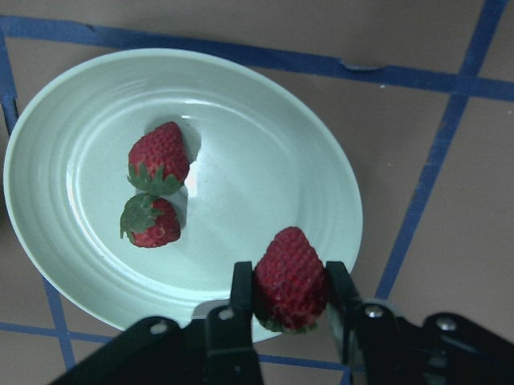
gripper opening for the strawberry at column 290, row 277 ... 0.03 metres
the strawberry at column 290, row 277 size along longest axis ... 0.04 metres
